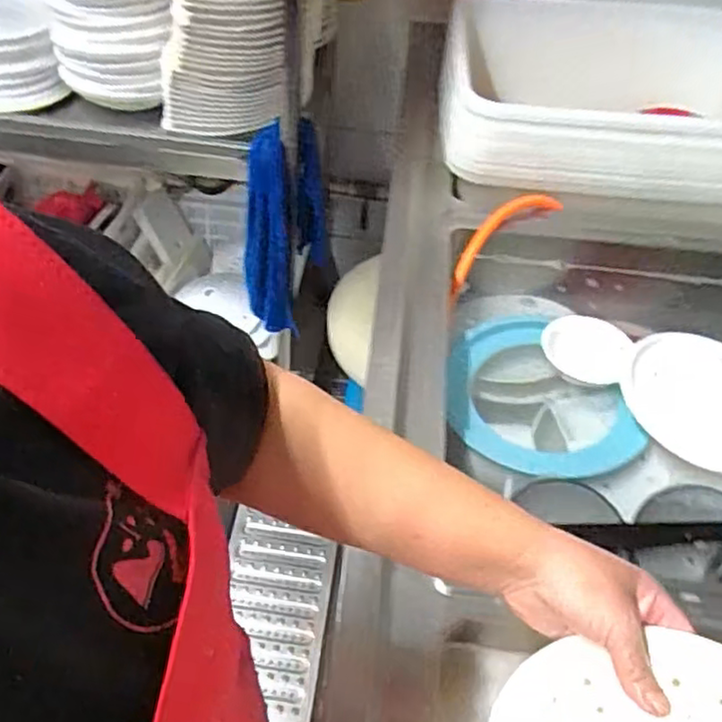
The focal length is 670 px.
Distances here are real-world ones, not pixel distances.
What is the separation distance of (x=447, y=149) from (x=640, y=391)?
1.509 ft

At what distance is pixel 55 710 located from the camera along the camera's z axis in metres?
0.21

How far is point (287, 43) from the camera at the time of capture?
102.2cm

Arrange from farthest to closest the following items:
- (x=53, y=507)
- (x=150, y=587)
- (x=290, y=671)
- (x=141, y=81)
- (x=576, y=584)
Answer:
1. (x=141, y=81)
2. (x=290, y=671)
3. (x=576, y=584)
4. (x=150, y=587)
5. (x=53, y=507)

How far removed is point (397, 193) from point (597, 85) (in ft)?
1.34

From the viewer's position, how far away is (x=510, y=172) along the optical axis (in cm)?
101.9

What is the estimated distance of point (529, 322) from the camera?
36.60 inches

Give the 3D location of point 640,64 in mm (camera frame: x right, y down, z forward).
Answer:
(489, -518, 1269)

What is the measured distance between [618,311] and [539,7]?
0.59 m

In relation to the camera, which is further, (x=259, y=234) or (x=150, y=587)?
(x=259, y=234)

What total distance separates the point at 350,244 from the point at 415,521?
150.9 cm

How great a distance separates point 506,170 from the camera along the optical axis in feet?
3.35

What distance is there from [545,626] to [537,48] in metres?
1.13

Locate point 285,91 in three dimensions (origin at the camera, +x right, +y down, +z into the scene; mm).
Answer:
(-122, -423, 1105)

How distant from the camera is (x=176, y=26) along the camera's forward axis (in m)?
0.95

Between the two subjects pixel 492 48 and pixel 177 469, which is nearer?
pixel 177 469

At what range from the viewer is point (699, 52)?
122.7cm

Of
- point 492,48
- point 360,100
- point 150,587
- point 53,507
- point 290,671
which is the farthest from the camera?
point 360,100

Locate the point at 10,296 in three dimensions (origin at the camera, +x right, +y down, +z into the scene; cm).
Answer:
(-12.1, -2.2, 22.7)

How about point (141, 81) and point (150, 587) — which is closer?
point (150, 587)

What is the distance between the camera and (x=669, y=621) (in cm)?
41.3

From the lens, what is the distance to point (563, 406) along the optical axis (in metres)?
0.84

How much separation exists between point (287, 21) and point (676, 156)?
56.8 centimetres
